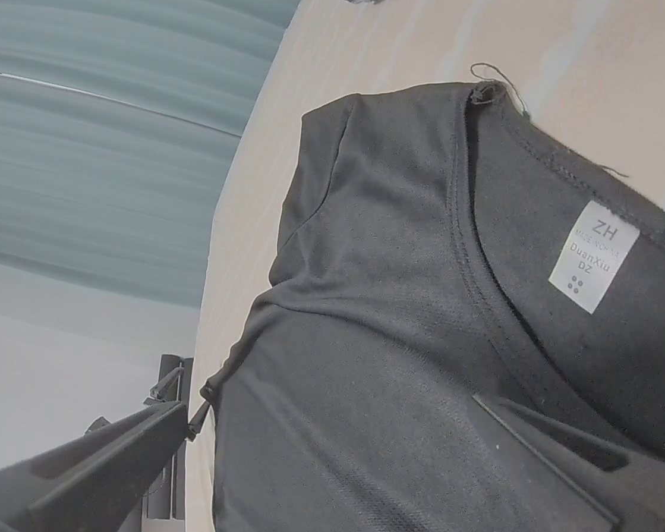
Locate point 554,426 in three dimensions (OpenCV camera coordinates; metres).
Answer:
(0.060, 0.043, 0.067)

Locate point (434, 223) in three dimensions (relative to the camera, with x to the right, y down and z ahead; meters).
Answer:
(0.050, -0.021, 0.146)

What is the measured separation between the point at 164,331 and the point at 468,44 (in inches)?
104.22

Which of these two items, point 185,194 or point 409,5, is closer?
point 409,5

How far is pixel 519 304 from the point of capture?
103 mm

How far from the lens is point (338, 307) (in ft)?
0.692

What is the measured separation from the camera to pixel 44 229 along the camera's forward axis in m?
1.596

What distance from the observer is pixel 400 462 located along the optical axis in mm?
134

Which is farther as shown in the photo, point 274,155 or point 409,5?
point 274,155

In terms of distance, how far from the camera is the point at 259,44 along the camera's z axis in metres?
1.182

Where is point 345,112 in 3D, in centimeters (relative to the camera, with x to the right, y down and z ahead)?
(1.2, -12.8, 24.0)

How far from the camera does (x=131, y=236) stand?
184.4 cm

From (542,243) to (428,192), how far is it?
0.219 feet

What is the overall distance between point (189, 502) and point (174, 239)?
1.703m

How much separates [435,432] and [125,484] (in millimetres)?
116

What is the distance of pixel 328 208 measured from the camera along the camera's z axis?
0.785 ft

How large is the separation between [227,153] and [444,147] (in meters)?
1.648

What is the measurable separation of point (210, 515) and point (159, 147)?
164.7cm

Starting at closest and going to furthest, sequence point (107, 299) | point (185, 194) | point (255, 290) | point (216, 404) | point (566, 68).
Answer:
point (566, 68)
point (255, 290)
point (216, 404)
point (185, 194)
point (107, 299)

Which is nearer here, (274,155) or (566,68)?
(566,68)

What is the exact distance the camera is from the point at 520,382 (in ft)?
0.313

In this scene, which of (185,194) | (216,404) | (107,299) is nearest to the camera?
(216,404)

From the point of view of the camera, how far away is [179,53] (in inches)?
44.28
